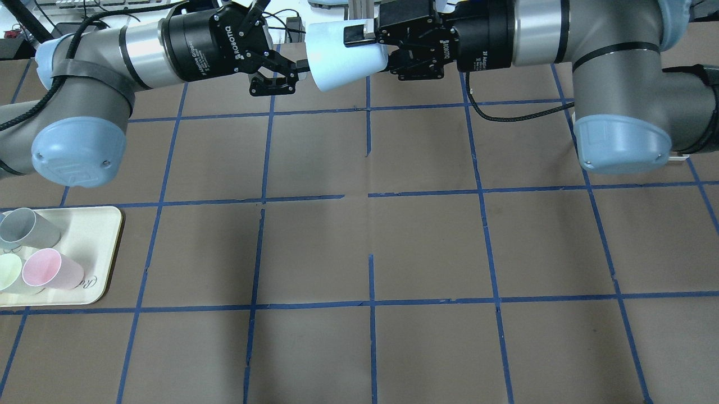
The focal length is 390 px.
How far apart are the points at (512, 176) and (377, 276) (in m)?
0.385
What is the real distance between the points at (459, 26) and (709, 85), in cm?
22.9
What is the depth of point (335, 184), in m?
0.903
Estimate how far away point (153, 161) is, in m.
0.953
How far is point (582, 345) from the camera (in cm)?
74.0
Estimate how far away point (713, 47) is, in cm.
100.1
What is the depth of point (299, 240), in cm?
85.3
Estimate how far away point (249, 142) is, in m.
0.965
